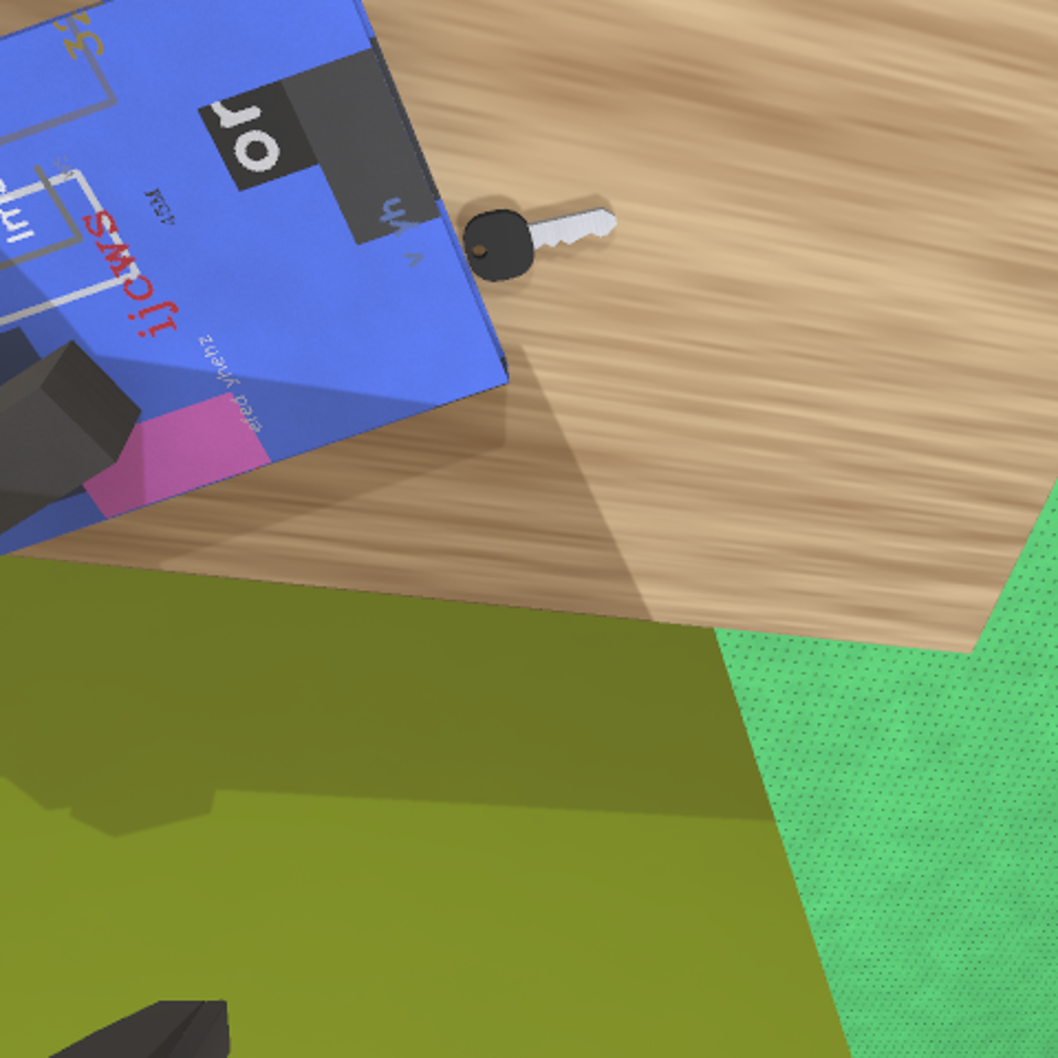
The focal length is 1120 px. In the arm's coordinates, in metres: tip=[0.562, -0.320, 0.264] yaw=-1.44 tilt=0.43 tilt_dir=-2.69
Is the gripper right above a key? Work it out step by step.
Key: pixel (523, 239)
Where the gripper would land: (516, 206)
Error right in the image: about 0.002 m
Error up in the image: about -0.007 m
Image right, in the arm's axes = (cos(yaw), sin(yaw)) = (cos(-1.44), sin(-1.44)) = (0.130, -0.991)
Image up, in the arm's axes = (-sin(yaw), cos(yaw)) = (0.991, 0.130)
Move = error right * image right + error up * image up = 0.002 * (0.130, -0.991) + (-0.007) * (0.991, 0.130) = (-0.007, -0.003) m
Target = tip + move = (0.562, -0.320) + (-0.007, -0.003) = (0.555, -0.323) m
Length of the move = sqrt((-0.007)^2 + (-0.003)^2) = 0.008 m
Lined up (within 0.02 m)? 0.008 < 0.02, so yes
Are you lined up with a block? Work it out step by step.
Block: pixel (34, 439)
Where the gripper would land: (516, 206)
Error right in the image: about -0.123 m
Error up in the image: about -0.036 m
Image right, in the arm's axes = (cos(yaw), sin(yaw)) = (cos(-1.44), sin(-1.44)) = (0.130, -0.991)
Image up, in the arm's axes = (-sin(yaw), cos(yaw)) = (0.991, 0.130)
Move = error right * image right + error up * image up = -0.123 * (0.130, -0.991) + (-0.036) * (0.991, 0.130) = (-0.052, 0.117) m
Target = tip + move = (0.562, -0.320) + (-0.052, 0.117) = (0.510, -0.203) m
Length of the move = sqrt((-0.052)^2 + 0.117^2) = 0.128 m
Lined up (within 0.02 m)? 0.128 >= 0.02, so no
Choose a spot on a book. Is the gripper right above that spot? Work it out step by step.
Book: pixel (197, 241)
Where the gripper would land: (516, 206)
Error right in the image: about -0.080 m
Error up in the image: about 0.002 m
Image right, in the arm's axes = (cos(yaw), sin(yaw)) = (cos(-1.44), sin(-1.44)) = (0.130, -0.991)
Image up, in the arm's axes = (-sin(yaw), cos(yaw)) = (0.991, 0.130)
Move = error right * image right + error up * image up = -0.080 * (0.130, -0.991) + 0.002 * (0.991, 0.130) = (-0.008, 0.080) m
Target = tip + move = (0.562, -0.320) + (-0.008, 0.080) = (0.554, -0.240) m
Length of the move = sqrt((-0.008)^2 + 0.080^2) = 0.080 m
Lined up (within 0.02 m)? 0.080 >= 0.02, so no
